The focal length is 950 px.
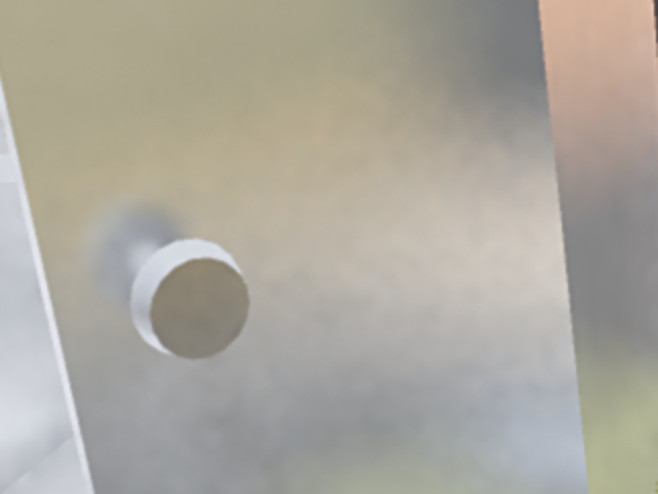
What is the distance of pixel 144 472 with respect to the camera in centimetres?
25.1

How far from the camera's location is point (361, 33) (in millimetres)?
250

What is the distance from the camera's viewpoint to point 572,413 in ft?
1.03

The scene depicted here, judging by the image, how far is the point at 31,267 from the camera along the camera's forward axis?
1.712 ft

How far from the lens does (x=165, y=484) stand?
0.25m

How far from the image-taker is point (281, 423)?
0.873ft
